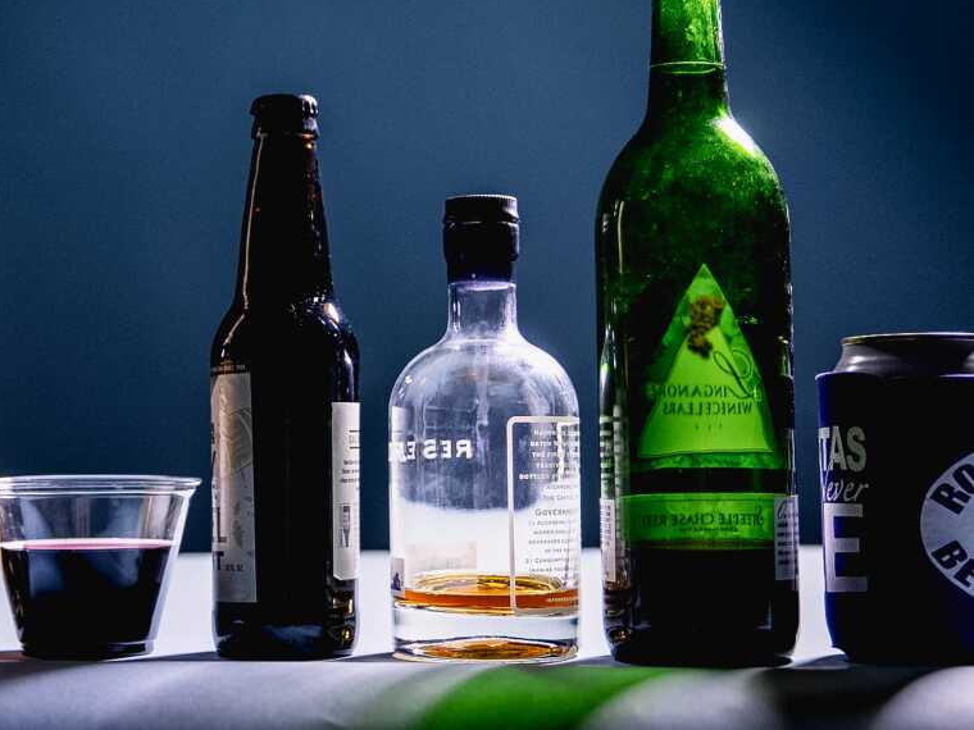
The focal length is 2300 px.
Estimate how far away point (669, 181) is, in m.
0.89
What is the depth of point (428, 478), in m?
0.91
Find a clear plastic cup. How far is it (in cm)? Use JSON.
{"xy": [85, 559], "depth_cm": 88.3}
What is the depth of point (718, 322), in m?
0.85
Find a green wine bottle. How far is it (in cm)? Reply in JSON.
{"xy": [692, 338], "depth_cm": 85.4}
